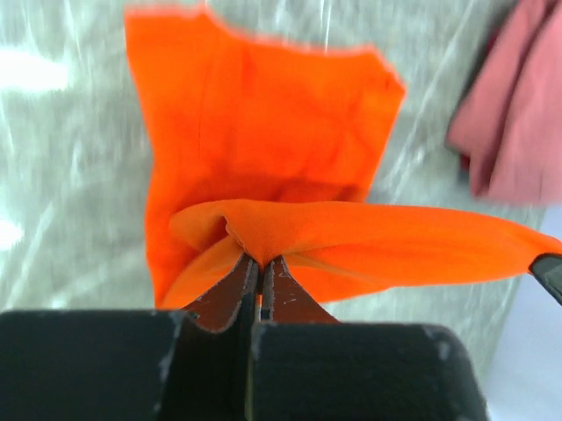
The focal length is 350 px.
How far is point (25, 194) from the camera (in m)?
0.22
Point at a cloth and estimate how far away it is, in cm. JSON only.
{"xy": [506, 124], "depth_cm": 37.5}
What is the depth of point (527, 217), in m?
0.57
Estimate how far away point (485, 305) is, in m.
0.58
